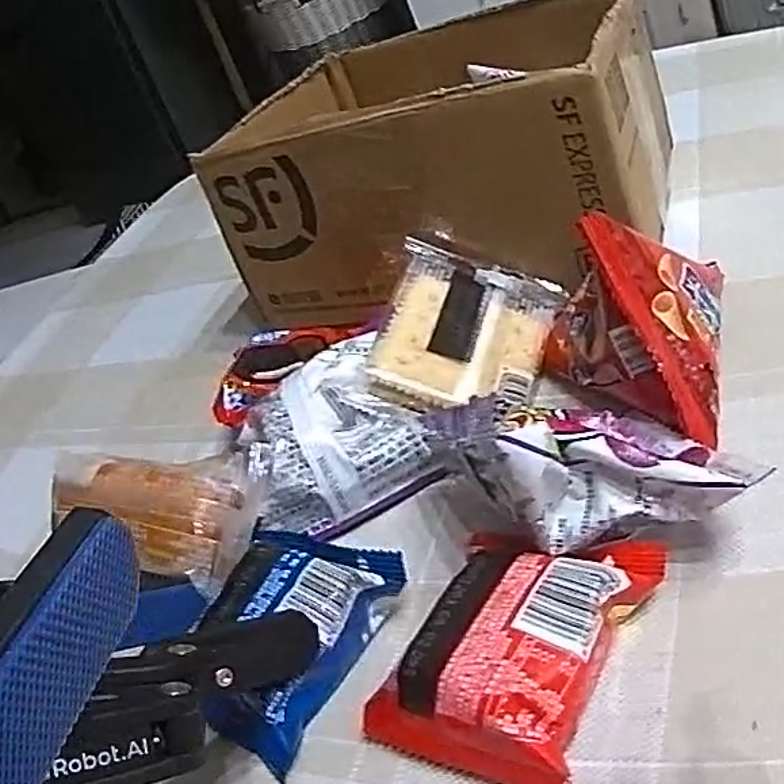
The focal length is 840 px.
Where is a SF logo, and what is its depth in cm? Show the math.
Location: (270, 202)
Opposite edges: (253, 166), (284, 259)
Span in pixels = √((284 - 253)² + (259 - 166)²) = 98 px
True span ≈ 4.7 cm
Depth = focal length × true span / span in pixels = 840 × 4.7 / 98 = 40.3 cm
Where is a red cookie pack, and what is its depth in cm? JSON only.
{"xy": [638, 331], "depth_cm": 26.4}
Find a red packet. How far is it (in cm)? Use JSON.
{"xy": [488, 691], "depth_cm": 19.6}
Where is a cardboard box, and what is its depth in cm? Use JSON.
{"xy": [382, 148], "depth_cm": 33.7}
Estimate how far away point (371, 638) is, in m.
0.248
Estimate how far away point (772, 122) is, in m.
0.456
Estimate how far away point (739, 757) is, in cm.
17.8
